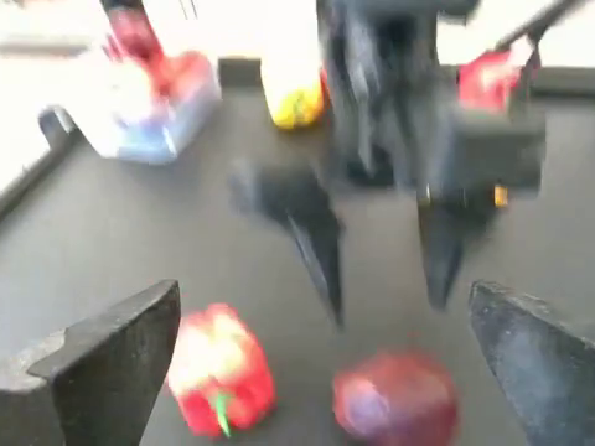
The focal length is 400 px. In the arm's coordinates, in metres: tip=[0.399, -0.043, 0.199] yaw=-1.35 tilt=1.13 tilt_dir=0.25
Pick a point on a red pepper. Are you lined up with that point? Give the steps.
Red pepper: pixel (220, 382)
Where the gripper would land if lowered straight down: below the image
Gap right in the image ≈ -0.065 m
Gap up in the image ≈ 0.044 m
Image right, in the arm's axes = (cos(yaw), sin(yaw)) = (cos(-1.35), sin(-1.35)) = (0.219, -0.976)
Image up, in the arm's axes = (-sin(yaw), cos(yaw)) = (0.976, 0.219)
Move = gap right * image right + gap up * image up = -0.065 * (0.219, -0.976) + 0.044 * (0.976, 0.219) = (0.029, 0.073) m
Goal = tip + move = (0.399, -0.043) + (0.029, 0.073) = (0.428, 0.030) m
Distance to move = sqrt(0.029^2 + 0.073^2) = 0.079 m
Lined up (within 0.02 m)? 0.079 >= 0.02, so no
